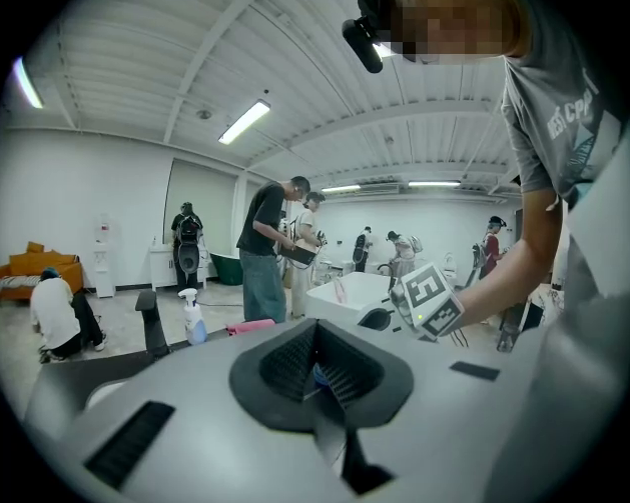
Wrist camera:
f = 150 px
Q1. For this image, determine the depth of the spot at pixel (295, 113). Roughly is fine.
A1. roughly 175 cm

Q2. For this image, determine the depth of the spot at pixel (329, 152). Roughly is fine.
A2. roughly 283 cm

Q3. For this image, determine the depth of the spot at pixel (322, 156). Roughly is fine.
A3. roughly 302 cm

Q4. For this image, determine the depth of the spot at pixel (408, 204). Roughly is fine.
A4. roughly 383 cm

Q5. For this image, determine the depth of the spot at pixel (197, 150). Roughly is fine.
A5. roughly 229 cm

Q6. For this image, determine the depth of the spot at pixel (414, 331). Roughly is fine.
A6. roughly 18 cm

